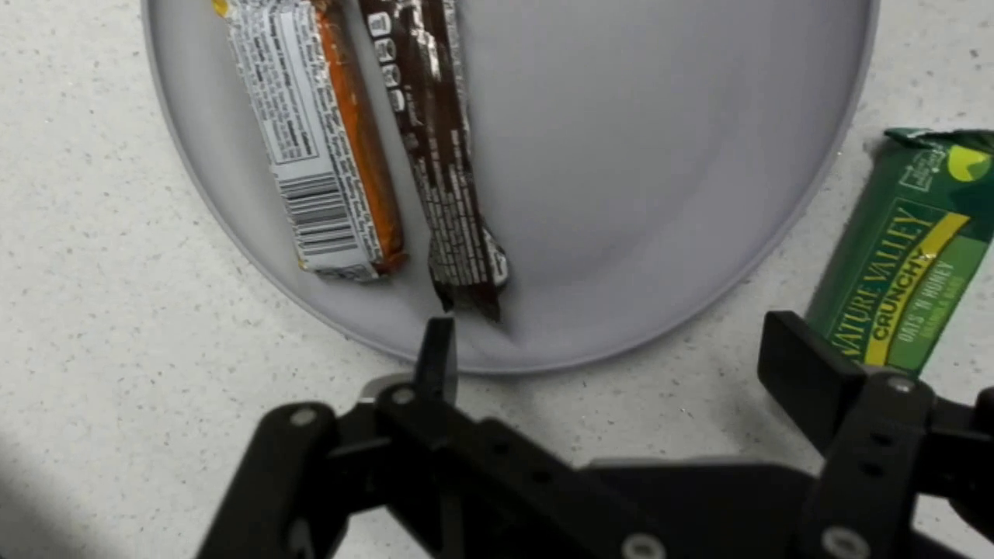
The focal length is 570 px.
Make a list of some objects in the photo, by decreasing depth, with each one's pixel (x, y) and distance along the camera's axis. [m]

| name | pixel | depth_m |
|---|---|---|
| gray plate | [634, 160] | 0.224 |
| brown snack bar | [295, 59] | 0.199 |
| green granola bar | [922, 227] | 0.198 |
| brown snack bar | [416, 44] | 0.193 |

